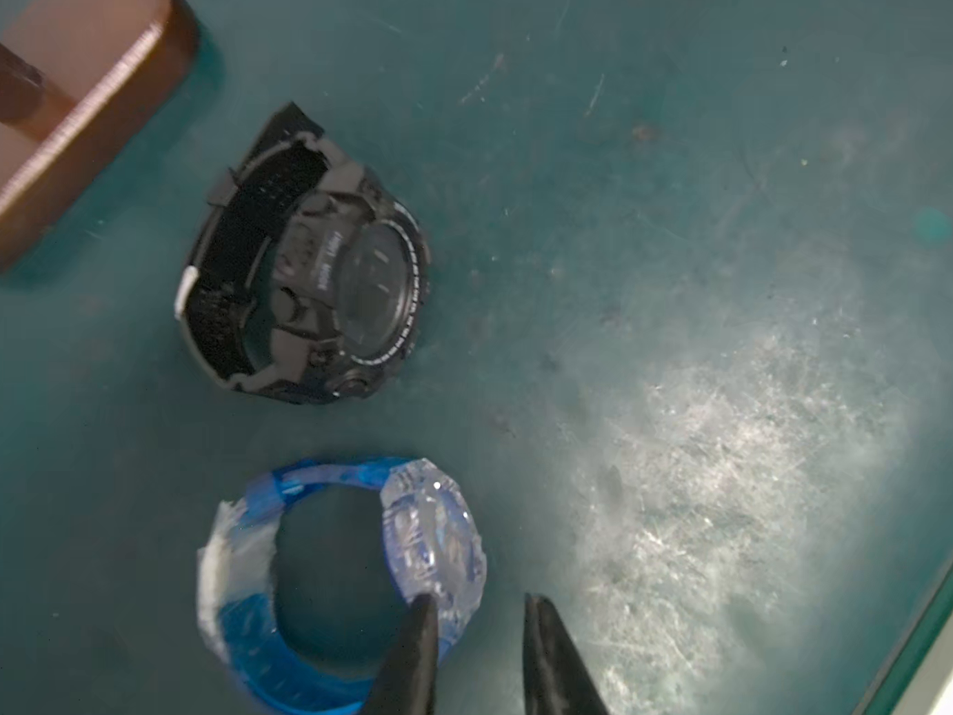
In the left-right direction, how far is the black watch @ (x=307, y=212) from the fingers?
left: 4.1 centimeters
From the tips of the fingers, how far forward along the approach axis is the black watch?
about 5.1 centimeters
